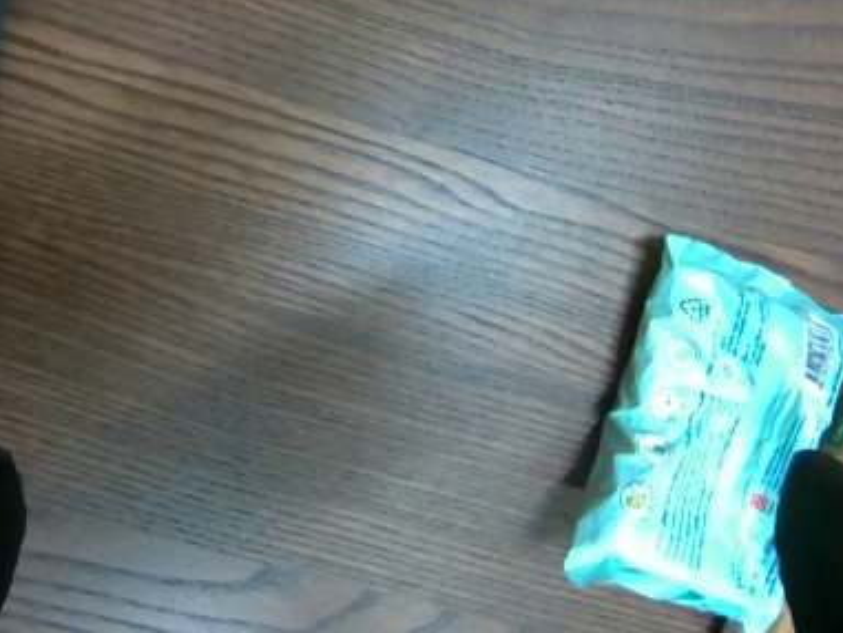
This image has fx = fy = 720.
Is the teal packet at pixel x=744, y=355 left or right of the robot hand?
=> right
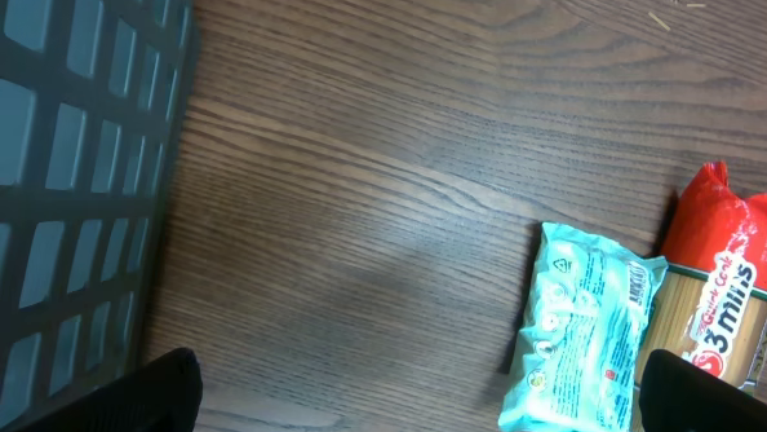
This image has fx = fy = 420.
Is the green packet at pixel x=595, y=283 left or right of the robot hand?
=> right
